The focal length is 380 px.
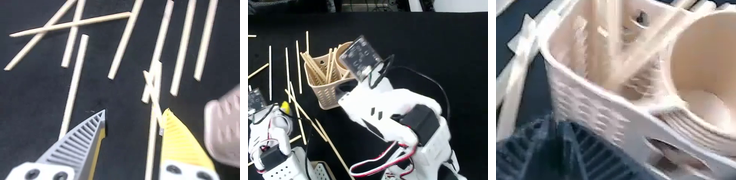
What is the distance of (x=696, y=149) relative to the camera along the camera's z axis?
21.3cm

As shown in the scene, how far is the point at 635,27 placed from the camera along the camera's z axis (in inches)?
10.83

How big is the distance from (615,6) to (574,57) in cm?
4.9

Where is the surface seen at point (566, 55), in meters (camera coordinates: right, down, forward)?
(-0.035, -0.024, 0.260)

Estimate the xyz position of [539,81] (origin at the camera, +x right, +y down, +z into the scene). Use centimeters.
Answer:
(-7.7, -0.8, 37.6)

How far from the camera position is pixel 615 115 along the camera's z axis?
0.787ft

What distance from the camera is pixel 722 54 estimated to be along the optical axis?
0.254 metres

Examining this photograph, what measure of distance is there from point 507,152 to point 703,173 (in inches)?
7.02

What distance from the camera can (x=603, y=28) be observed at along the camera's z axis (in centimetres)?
26.5

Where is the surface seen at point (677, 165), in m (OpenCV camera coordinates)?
(0.043, 0.053, 0.278)

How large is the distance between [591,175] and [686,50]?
0.530ft

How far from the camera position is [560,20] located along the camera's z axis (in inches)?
9.09

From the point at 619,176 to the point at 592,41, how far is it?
0.187 meters

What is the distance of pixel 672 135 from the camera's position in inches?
8.29

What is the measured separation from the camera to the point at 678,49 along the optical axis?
23.4cm

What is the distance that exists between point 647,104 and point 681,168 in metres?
0.085

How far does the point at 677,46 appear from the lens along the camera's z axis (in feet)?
0.748
